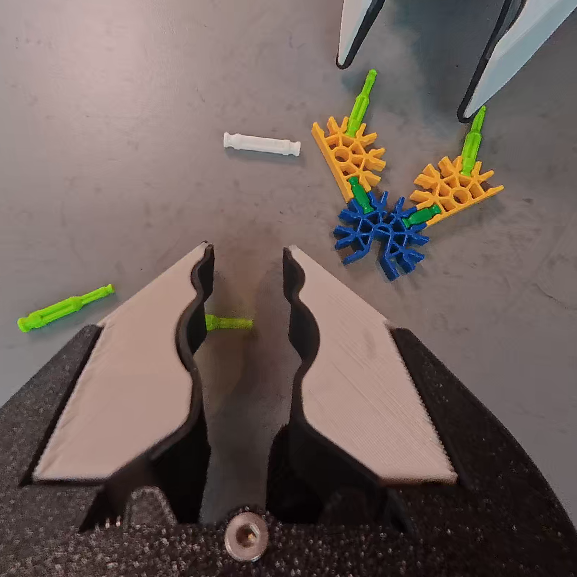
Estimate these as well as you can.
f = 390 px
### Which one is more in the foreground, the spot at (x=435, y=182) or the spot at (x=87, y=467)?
spot at (x=87, y=467)

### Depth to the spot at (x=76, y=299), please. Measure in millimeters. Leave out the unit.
143

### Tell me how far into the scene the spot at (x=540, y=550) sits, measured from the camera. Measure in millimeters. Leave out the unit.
58

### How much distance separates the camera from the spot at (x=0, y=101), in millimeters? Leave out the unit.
161

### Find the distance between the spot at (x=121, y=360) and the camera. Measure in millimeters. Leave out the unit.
82

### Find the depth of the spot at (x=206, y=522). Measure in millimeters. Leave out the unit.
137

